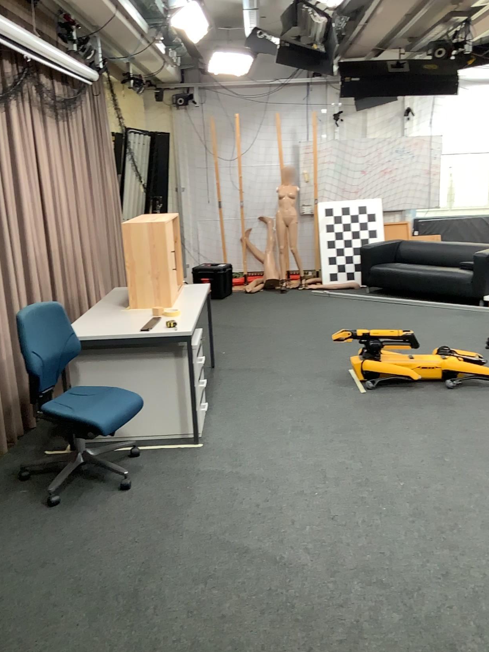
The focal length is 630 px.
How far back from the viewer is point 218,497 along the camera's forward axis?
3.26m

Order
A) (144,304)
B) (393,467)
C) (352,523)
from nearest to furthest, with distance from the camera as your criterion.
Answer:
(352,523) → (393,467) → (144,304)

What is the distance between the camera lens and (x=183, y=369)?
3817 mm

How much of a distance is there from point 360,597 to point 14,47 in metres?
3.44

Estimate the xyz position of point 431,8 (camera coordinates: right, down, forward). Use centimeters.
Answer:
(142, -241, 472)

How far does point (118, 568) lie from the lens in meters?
2.69

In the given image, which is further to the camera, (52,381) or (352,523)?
(52,381)

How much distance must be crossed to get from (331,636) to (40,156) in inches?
145

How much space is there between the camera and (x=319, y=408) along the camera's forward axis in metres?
4.40

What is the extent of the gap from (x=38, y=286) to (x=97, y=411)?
1421 millimetres

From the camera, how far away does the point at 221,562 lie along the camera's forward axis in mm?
2703

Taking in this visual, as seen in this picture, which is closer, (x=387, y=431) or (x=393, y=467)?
(x=393, y=467)

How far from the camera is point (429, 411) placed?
4.26 m

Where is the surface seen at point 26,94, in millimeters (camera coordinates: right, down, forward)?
(-1471, -1562, 4259)

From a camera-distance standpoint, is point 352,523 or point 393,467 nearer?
point 352,523

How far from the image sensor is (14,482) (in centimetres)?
350

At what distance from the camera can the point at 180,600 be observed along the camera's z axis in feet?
8.10

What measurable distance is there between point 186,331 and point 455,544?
193 cm

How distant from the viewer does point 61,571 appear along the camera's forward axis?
8.80ft

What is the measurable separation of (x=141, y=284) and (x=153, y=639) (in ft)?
8.31

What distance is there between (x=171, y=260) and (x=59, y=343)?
1.25m

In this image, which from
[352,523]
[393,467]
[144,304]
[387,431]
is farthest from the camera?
[144,304]

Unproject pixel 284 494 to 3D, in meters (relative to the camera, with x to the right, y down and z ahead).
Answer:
(0.20, 0.87, 3.26)
